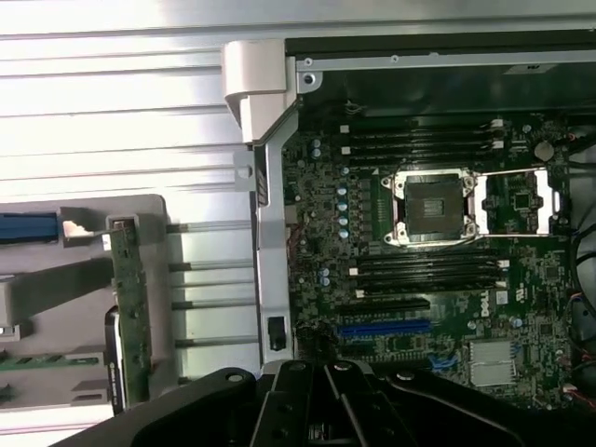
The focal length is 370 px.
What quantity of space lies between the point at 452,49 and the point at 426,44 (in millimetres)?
15

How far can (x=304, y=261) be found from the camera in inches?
14.10

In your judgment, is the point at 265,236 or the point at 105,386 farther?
the point at 105,386

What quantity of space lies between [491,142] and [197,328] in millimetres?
346

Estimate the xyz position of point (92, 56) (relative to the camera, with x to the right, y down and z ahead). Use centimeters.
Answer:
(-20.7, -17.4, 36.7)

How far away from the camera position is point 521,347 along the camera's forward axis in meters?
0.37

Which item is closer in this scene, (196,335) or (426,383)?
(426,383)

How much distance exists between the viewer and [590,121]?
374mm

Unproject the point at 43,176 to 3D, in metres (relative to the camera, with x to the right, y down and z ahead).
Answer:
(-0.260, -0.052, 0.371)

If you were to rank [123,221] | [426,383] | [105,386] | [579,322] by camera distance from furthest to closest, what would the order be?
[579,322] > [105,386] > [123,221] > [426,383]

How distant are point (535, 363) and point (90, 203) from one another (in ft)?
1.58

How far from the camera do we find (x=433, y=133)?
1.172ft

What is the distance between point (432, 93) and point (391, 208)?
0.12 meters

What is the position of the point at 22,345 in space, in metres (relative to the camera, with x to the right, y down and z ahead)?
(-0.277, 0.119, 0.366)

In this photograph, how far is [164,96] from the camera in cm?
36.9

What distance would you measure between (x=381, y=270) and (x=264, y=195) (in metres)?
0.18

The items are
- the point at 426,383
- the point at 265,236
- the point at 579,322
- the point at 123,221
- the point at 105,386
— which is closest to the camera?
the point at 426,383

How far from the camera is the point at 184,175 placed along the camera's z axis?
1.223 ft

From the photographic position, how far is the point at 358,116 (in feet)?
1.14

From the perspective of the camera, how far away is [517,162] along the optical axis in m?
0.36

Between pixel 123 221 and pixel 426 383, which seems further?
pixel 123 221

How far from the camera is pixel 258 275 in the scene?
21.1 cm

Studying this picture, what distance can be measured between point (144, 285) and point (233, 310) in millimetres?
90
